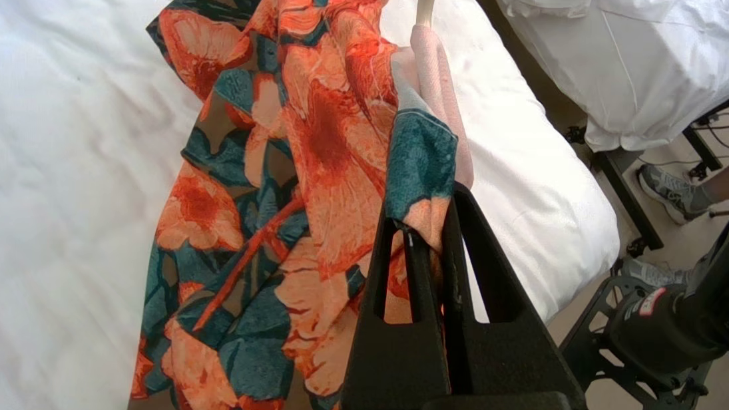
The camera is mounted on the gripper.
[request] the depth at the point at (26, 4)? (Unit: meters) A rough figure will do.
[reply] 0.39 m
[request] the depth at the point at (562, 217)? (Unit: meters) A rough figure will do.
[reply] 0.53 m
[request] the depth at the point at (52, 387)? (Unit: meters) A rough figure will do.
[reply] 0.33 m
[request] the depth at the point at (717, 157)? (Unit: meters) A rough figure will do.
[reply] 1.51 m
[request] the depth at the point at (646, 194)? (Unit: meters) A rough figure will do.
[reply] 1.47 m
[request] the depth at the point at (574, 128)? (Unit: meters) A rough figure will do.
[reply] 1.22 m
